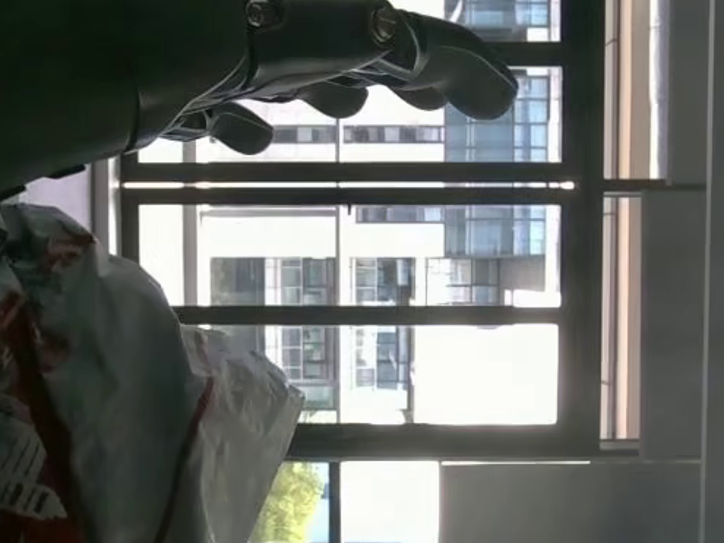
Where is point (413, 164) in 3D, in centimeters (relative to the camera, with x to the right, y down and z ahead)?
(25.3, -53.5, 320.3)

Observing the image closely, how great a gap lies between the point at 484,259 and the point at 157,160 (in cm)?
178.2

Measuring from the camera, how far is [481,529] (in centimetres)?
301.5

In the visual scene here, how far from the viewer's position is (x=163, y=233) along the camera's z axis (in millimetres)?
3322

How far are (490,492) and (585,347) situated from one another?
0.85m

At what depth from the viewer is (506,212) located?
3190 millimetres

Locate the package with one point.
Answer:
(81, 439)

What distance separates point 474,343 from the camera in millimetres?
3224

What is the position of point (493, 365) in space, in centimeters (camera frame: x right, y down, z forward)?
(66.3, 47.7, 321.6)

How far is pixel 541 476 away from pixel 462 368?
63.2 cm

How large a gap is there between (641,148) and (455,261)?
3.366 feet

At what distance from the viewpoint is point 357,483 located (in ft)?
10.67

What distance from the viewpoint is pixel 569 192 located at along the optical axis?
3146 millimetres

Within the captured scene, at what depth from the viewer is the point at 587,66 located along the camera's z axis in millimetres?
3104

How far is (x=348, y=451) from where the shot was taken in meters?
3.20
